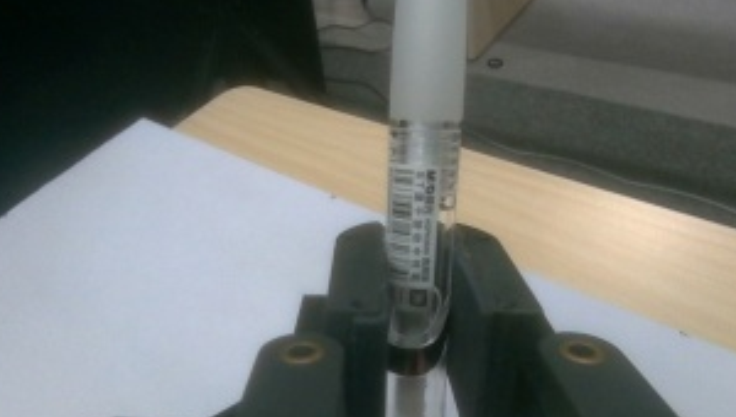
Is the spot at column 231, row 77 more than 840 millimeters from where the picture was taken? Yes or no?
Yes
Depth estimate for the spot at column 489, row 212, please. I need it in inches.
Approximately 13.1 inches.
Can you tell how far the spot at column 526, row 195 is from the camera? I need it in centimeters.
Around 34.0 centimeters.
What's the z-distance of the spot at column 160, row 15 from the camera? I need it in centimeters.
Roughly 113.6 centimeters from the viewpoint.
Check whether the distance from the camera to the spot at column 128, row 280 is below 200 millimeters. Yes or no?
No
